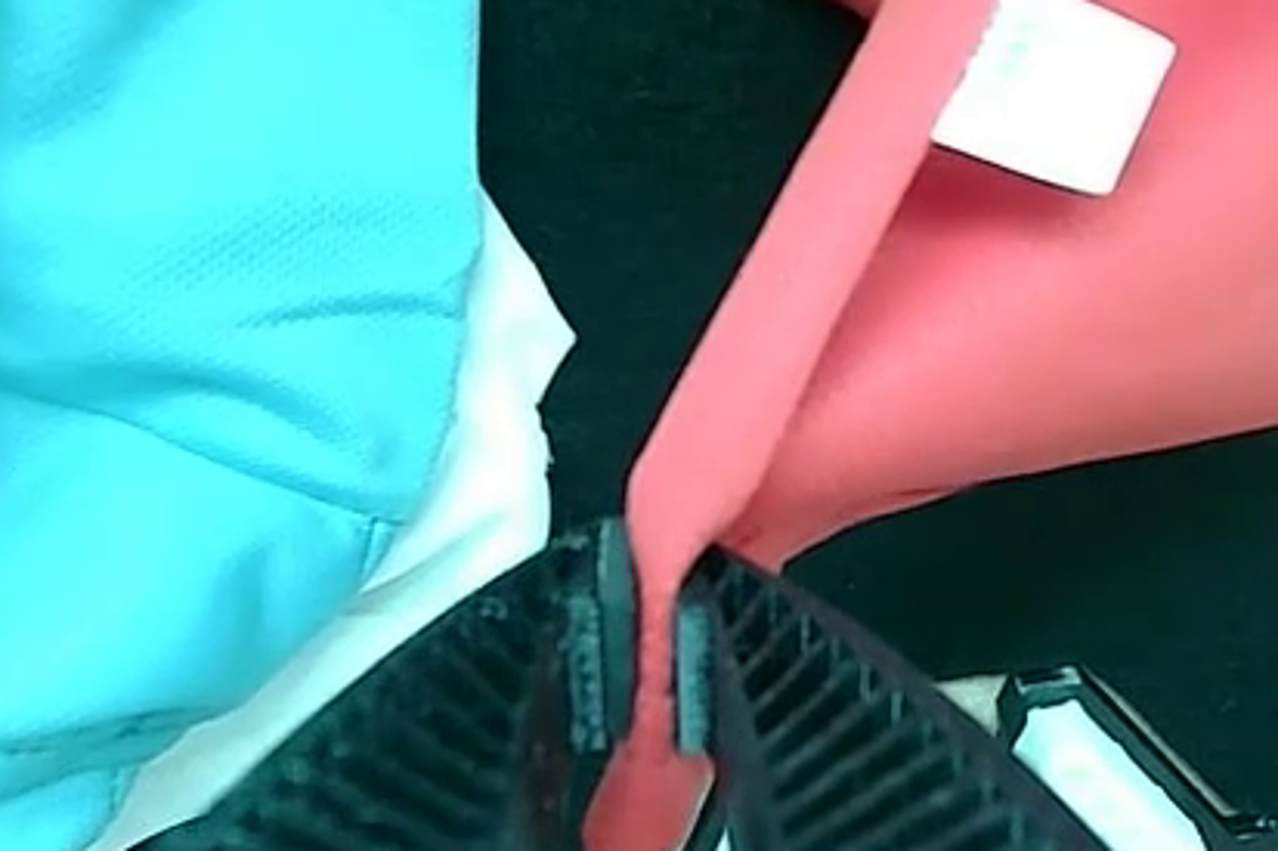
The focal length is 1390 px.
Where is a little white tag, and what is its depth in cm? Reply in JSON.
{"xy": [1050, 82], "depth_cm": 14.5}
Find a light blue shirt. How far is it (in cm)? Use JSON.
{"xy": [97, 205], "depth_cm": 16.8}
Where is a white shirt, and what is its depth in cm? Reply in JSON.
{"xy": [515, 379], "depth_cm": 21.6}
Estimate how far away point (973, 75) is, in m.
0.142
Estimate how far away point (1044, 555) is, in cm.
25.1
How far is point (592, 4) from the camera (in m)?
0.203
